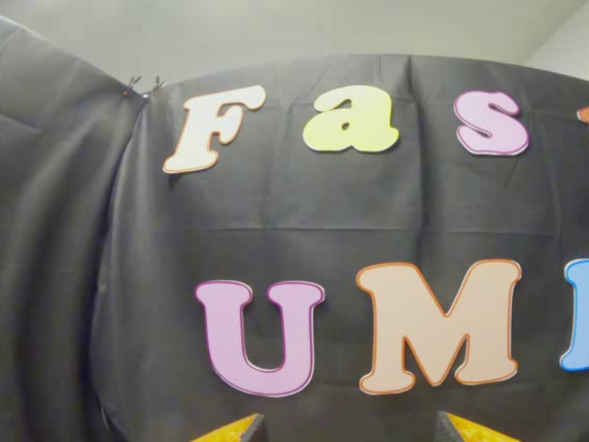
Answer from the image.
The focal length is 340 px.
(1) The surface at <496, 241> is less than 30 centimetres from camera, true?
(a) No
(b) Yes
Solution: (a)
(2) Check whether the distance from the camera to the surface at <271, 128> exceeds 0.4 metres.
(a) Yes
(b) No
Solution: (a)
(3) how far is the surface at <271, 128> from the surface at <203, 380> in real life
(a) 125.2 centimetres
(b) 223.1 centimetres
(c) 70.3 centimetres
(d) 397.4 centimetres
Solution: (c)
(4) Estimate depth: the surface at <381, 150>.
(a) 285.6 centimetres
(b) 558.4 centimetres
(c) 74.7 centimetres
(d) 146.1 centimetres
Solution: (c)
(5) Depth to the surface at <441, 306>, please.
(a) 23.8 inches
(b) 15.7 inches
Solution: (a)
